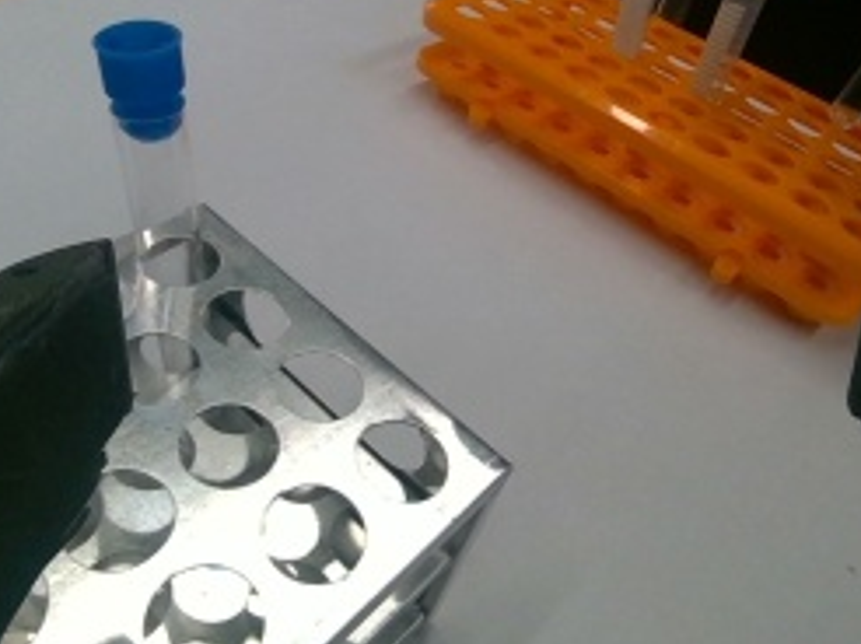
quick depth q: does the orange rack at (782, 194) need to go farther from the cam or closer to the cam to get to the blue cap at (138, 47)?
closer
Would a person carrying the orange rack at (782, 194) over to the blue cap at (138, 47) have to move it toward the right or the left side of the photo?
left
Check this for me: is the blue cap at (138, 47) wider than 3 centimeters? Return a boolean.
False
In the image, should the blue cap at (138, 47) move up or down to reach the orange rack at (782, 194)?
down
